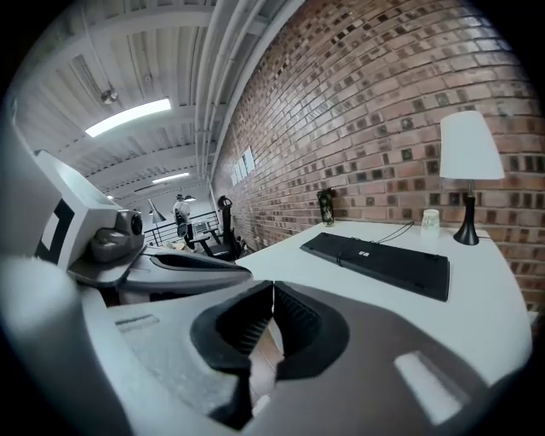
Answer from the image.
is the spot at (325, 253) behind the spot at (244, 110) depth-wise
Return a boolean. false
is the spot at (218, 164) behind the spot at (256, 176) depth-wise
Return a boolean. true
is the spot at (205, 152) behind the spot at (331, 126) depth-wise
Return a boolean. true
Along the viewing direction, how far away is the spot at (287, 144) in metres? Reply in plain English. Somewhere near 0.90m.
